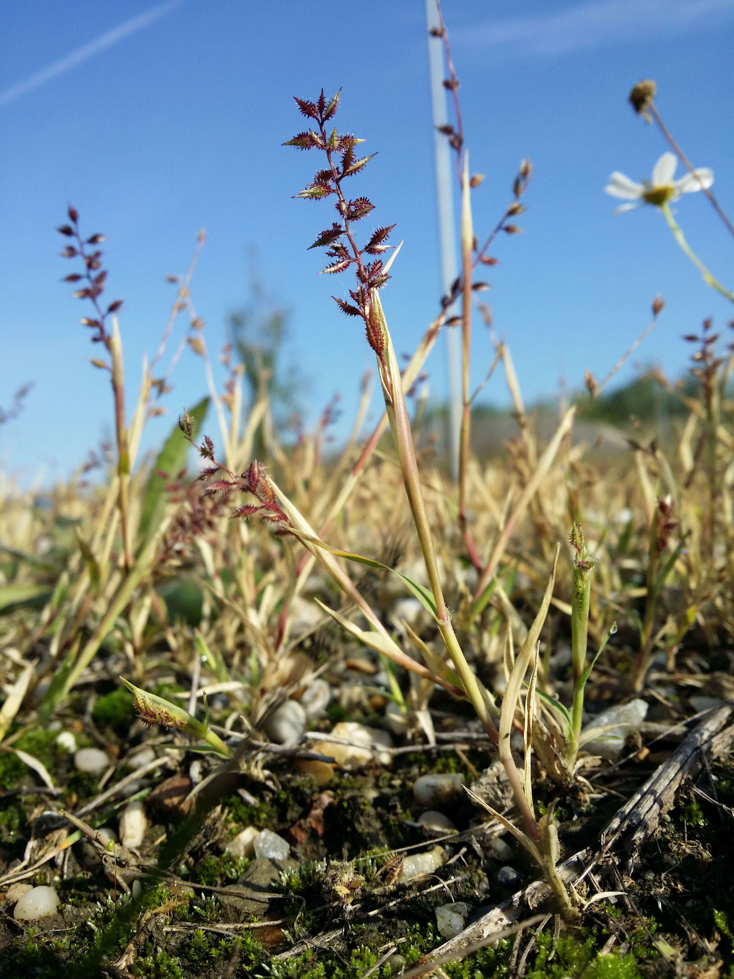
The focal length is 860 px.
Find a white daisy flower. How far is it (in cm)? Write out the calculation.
Location: (658, 184)
Edges: (608, 193), (713, 174)
Size in pixels = sqrt((713 - 608)^2 + (193 - 174)^2) = 107 px
True size: about 2.2 cm
Depth = focal length * true size / size in pixels = 860 * 2.2 / 107 = 17.7 cm
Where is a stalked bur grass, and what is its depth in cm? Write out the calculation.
Location: (414, 486)
Edges: (308, 104), (567, 914)
Size in pixels = sqrt((567 - 308)^2 + (914 - 104)^2) = 850 px
True size: about 12.2 cm
Depth = focal length * true size / size in pixels = 860 * 12.2 / 850 = 12.3 cm
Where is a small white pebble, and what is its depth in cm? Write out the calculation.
Location: (353, 750)
Edges: (313, 745), (392, 745)
Size in pixels = 392 - 313 = 79 px
True size: about 1.7 cm
Depth = focal length * true size / size in pixels = 860 * 1.7 / 79 = 18.5 cm
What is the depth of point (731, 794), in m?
0.150
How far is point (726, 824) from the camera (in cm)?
14.6
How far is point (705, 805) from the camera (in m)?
0.150
